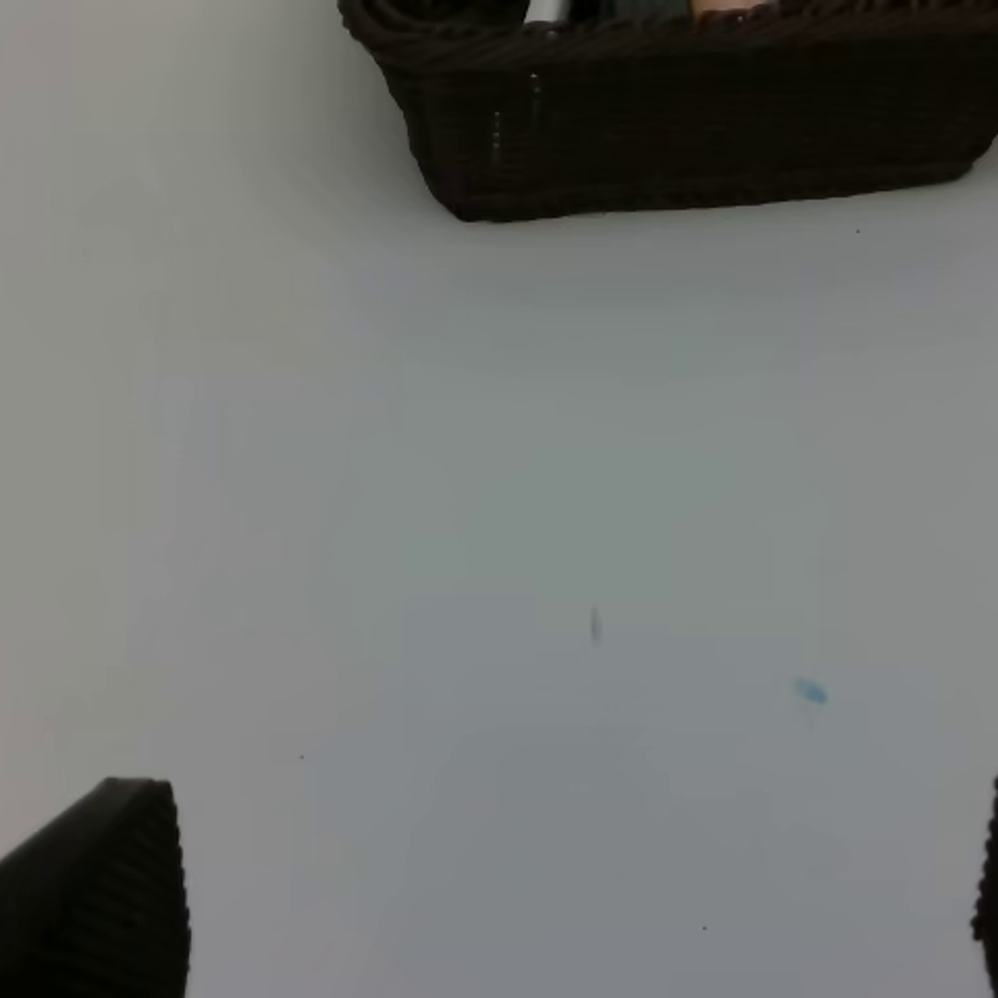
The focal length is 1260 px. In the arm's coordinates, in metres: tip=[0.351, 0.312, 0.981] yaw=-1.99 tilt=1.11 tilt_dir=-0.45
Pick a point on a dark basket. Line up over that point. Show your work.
Dark basket: at (824, 98)
Going straight down, the gripper lands: below the image
Gap right in the image ~ 0.115 m
Gap up in the image ~ 0.379 m
Image right, in the arm's axes = (cos(yaw), sin(yaw)) = (cos(-1.99), sin(-1.99)) = (-0.407, -0.913)
Image up, in the arm's axes = (-sin(yaw), cos(yaw)) = (0.913, -0.407)
Move = gap right * image right + gap up * image up = 0.115 * (-0.407, -0.913) + 0.379 * (0.913, -0.407) = (0.299, -0.259) m
Target = tip + move = (0.351, 0.312) + (0.299, -0.259) = (0.650, 0.053) m
Distance to move = sqrt(0.299**2 + (-0.259)**2) = 0.396 m
Lined up already (within 0.02 m)? 0.396 >= 0.02, so no
